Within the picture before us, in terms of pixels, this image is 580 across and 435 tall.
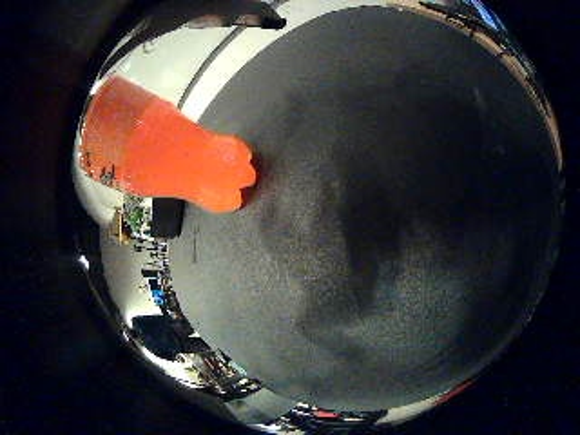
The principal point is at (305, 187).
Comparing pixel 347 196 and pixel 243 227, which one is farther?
pixel 243 227

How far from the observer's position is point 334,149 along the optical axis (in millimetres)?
98

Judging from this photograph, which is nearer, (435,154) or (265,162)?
(435,154)

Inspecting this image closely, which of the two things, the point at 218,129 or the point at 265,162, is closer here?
the point at 265,162

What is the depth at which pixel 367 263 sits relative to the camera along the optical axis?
6.6cm

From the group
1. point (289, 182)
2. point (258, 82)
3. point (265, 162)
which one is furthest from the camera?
point (258, 82)

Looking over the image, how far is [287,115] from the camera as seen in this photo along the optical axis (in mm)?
138

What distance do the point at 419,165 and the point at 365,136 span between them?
0.040m

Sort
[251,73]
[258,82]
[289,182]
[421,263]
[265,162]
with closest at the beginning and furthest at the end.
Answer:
1. [421,263]
2. [289,182]
3. [265,162]
4. [258,82]
5. [251,73]

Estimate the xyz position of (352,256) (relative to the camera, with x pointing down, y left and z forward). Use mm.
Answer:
(43, -21, 71)

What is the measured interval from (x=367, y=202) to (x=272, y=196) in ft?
0.244

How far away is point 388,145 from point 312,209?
6.4cm

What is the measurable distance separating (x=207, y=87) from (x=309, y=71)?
653 millimetres

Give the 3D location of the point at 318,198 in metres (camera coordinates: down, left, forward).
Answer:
(0.012, -0.002, 0.092)

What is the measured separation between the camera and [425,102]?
74 mm

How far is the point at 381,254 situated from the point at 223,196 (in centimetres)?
11.8

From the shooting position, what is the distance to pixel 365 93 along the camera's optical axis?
101 mm

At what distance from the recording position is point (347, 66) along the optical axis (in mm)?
124

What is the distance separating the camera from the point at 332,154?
97 millimetres

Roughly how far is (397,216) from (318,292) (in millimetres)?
67

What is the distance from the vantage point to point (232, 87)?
0.342m

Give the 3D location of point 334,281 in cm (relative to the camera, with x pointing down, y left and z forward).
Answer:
(6.1, -1.1, 7.1)

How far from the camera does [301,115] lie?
12.7 cm
